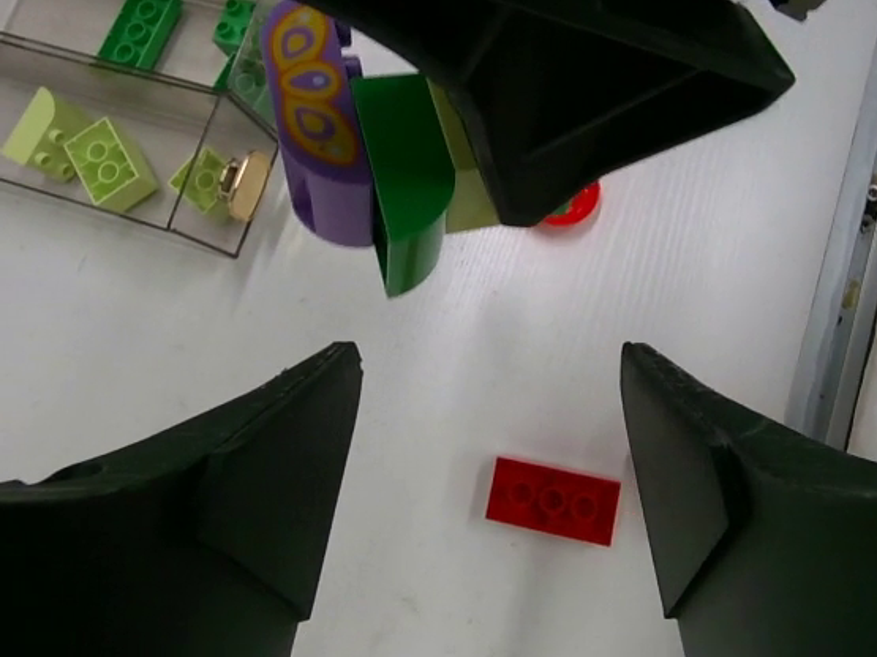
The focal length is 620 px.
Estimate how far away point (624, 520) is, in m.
0.32
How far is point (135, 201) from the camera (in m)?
0.38
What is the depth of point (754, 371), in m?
0.33
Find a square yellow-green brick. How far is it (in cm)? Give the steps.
Pixel: (106, 158)
Endpoints: (91, 127), (132, 207)
Size in the image = √((132 − 91)² + (207 − 127)²) = 90 px
True size ≈ 5.4 cm
Distance = focal length × true size ÷ size in the image = 620 × 5.4 ÷ 90 = 37.2 cm
